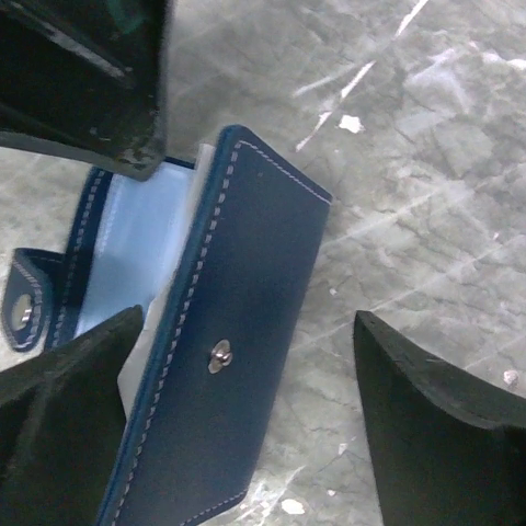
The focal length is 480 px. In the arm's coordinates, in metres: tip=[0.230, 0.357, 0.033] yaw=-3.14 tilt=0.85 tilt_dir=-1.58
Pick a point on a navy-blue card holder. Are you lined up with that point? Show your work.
Navy-blue card holder: pixel (258, 263)
Going straight down, the gripper lands at: (246, 320)
Offset right in the image ≈ 0.004 m
Offset up in the image ≈ 0.018 m
Image right, in the arm's axes = (cos(yaw), sin(yaw)) = (cos(-3.14), sin(-3.14)) = (-1.000, -0.002)
Image up, in the arm's axes = (-sin(yaw), cos(yaw)) = (0.002, -1.000)
Move = offset right × image right + offset up × image up = 0.004 × (-1.000, -0.002) + 0.018 × (0.002, -1.000) = (-0.004, -0.018) m
New position = tip + move = (0.230, 0.357) + (-0.004, -0.018) = (0.226, 0.339) m
Distance to move = √((-0.004)² + (-0.018)²) = 0.018 m
Lined up (within 0.02 m)? 0.018 < 0.02, so yes
